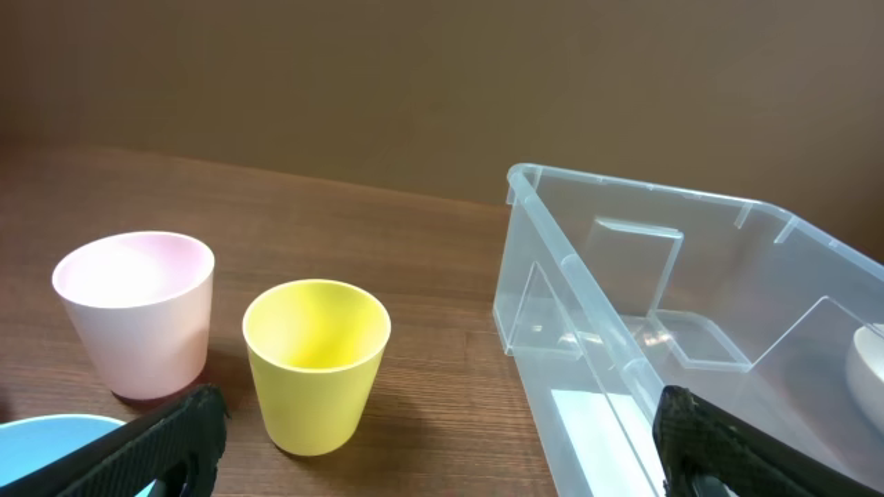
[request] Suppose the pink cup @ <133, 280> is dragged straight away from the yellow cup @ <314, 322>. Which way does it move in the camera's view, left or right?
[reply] Left.
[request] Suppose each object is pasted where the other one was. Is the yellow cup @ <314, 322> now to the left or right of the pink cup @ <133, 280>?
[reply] Left.
